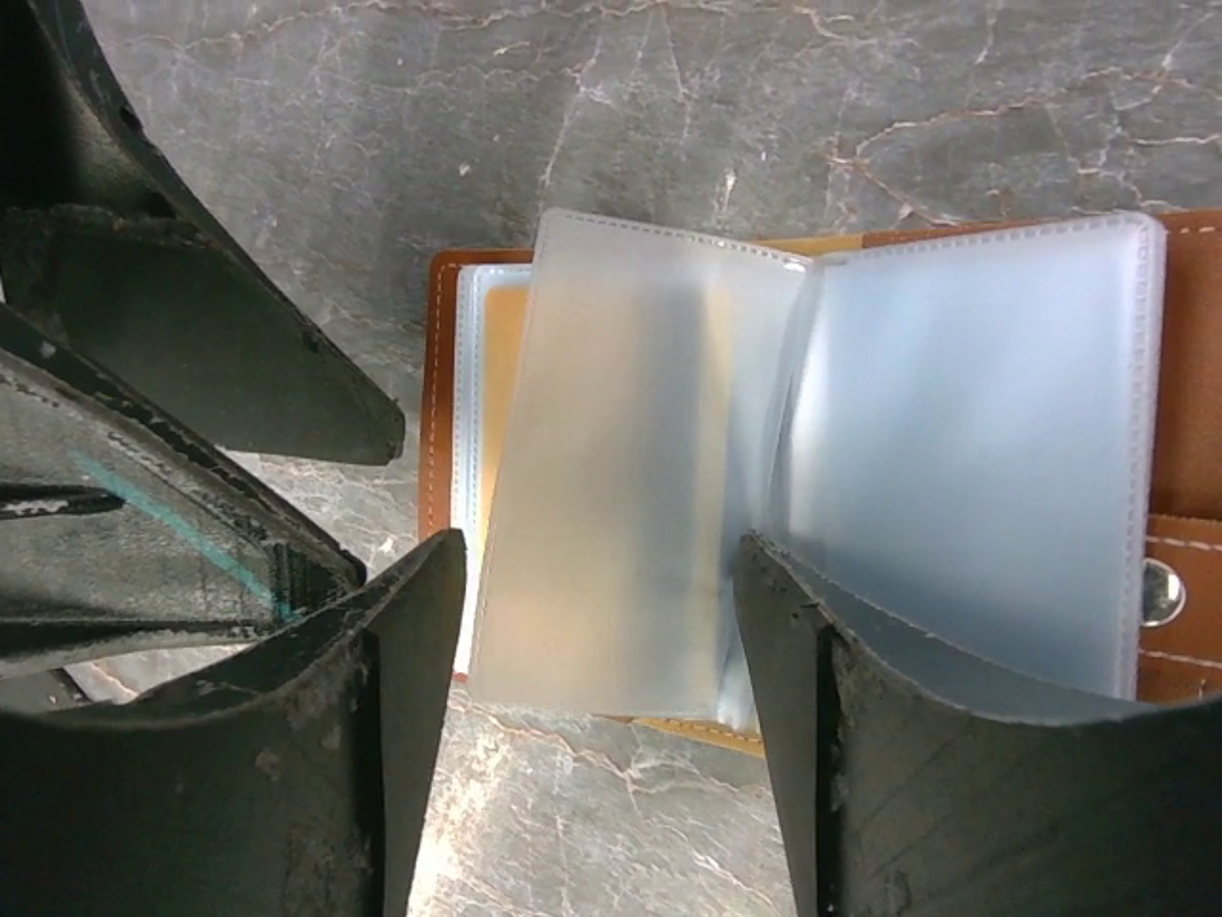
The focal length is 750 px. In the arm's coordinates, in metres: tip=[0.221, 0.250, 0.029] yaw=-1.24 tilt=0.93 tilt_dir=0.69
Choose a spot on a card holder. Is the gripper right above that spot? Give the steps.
Card holder: at (642, 449)
Where the gripper would land: (597, 549)
Gap right in the picture ≈ 0.009 m
Gap up in the picture ≈ 0.020 m
Picture right, in the arm's axes = (cos(yaw), sin(yaw)) = (cos(-1.24), sin(-1.24)) = (0.325, -0.946)
Picture up, in the arm's axes = (-sin(yaw), cos(yaw)) = (0.946, 0.325)
Move = gap right × picture right + gap up × picture up = 0.009 × (0.325, -0.946) + 0.020 × (0.946, 0.325) = (0.022, -0.002) m
New position = tip + move = (0.221, 0.250) + (0.022, -0.002) = (0.243, 0.248) m
Distance to move = √(0.022² + (-0.002)²) = 0.022 m
Lined up (within 0.02 m)? 0.022 ≥ 0.02, so no
